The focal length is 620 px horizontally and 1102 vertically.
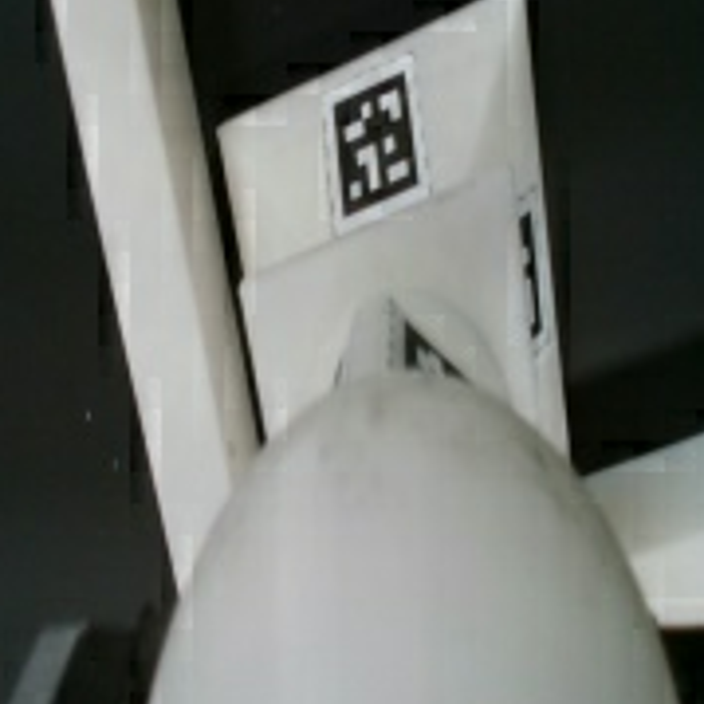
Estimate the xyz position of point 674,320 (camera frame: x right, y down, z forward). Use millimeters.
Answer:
(96, -5, 185)

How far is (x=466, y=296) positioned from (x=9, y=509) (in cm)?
16.7

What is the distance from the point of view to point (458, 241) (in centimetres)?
12.2

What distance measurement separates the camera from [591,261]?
0.184m

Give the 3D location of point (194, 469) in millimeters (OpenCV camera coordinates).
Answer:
(-43, 18, 170)

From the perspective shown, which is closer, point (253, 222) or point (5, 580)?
point (253, 222)

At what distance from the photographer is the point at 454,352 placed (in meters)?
0.120

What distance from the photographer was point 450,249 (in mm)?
122

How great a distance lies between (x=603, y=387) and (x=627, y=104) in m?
0.048

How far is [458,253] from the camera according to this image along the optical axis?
122 millimetres

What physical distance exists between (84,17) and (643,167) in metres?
0.151

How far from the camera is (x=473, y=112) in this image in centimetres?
16.2

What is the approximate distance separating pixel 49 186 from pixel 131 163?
0.166ft

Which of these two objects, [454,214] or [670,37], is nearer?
[454,214]

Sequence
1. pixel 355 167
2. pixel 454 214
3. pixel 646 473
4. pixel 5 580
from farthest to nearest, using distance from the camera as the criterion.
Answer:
pixel 5 580
pixel 646 473
pixel 355 167
pixel 454 214

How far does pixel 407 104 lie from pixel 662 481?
0.321 ft

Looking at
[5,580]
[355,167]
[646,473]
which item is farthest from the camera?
[5,580]

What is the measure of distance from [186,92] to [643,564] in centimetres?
14.6

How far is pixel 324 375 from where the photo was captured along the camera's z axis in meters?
0.129

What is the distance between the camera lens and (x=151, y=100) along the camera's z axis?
154mm

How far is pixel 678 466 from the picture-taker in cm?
18.5

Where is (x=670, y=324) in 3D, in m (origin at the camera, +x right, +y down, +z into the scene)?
(0.095, -0.005, 0.186)
